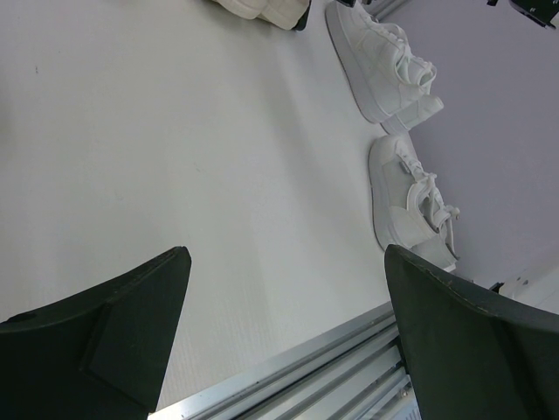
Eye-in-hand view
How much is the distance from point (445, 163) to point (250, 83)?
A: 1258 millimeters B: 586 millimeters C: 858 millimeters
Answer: B
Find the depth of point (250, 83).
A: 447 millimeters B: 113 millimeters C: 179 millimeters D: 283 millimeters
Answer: A
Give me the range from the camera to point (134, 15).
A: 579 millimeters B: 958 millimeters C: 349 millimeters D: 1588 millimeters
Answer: C
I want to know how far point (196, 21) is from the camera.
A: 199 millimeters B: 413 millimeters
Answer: B
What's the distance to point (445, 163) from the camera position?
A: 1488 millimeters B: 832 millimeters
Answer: B
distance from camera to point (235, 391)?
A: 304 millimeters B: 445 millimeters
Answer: A
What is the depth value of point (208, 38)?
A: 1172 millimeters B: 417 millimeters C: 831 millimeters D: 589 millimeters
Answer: B
